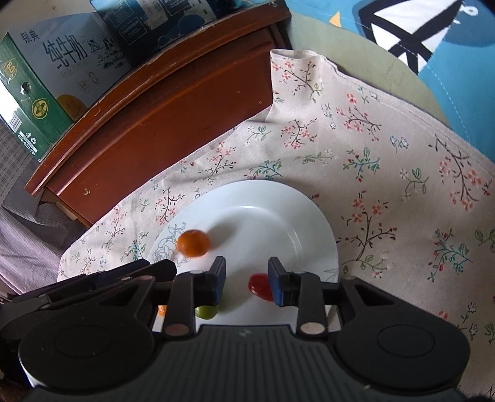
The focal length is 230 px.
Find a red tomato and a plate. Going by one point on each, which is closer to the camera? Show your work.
Red tomato: at (259, 286), depth ≈ 17.8 cm
Plate: at (297, 216), depth ≈ 20.8 cm
Compare the depths: 17.8 < 20.8
Closer: red tomato
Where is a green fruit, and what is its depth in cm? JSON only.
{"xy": [206, 311], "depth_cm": 17.8}
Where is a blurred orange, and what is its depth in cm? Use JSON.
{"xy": [193, 243], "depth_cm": 22.5}
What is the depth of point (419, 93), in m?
0.107
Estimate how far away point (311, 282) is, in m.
0.088
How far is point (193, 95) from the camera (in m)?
0.279
